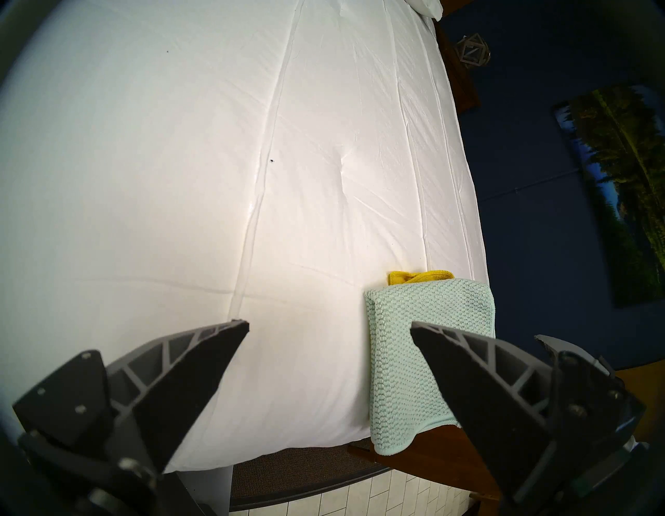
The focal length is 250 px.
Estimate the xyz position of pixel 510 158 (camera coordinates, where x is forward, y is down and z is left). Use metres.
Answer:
(1.353, -0.579, -1.062)

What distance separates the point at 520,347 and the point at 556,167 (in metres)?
0.949

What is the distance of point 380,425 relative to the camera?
0.187 m

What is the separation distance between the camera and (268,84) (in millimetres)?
203

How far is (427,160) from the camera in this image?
18.05 inches

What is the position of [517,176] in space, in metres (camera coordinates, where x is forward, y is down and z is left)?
(1.296, -0.448, -1.056)

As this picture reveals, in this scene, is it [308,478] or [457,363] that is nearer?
[457,363]

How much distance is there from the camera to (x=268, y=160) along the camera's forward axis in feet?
0.595

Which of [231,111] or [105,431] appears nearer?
[105,431]

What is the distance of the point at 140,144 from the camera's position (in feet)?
0.358

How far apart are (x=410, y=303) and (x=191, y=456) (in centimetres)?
19.4

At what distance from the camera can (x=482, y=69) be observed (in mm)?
1604

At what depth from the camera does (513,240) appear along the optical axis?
1.236m

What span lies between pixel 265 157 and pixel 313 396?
164 millimetres

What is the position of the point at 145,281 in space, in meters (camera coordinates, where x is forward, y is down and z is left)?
(0.101, 0.011, 0.080)

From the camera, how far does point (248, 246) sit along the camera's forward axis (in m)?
0.138

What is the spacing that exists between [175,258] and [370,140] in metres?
0.281

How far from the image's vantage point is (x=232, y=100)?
169 mm

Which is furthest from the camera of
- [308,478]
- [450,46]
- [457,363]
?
[450,46]

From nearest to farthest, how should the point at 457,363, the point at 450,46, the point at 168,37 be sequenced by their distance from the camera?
1. the point at 457,363
2. the point at 168,37
3. the point at 450,46

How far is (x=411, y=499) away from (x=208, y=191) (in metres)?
2.325

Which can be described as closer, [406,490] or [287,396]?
[287,396]

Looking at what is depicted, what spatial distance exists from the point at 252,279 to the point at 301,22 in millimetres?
352
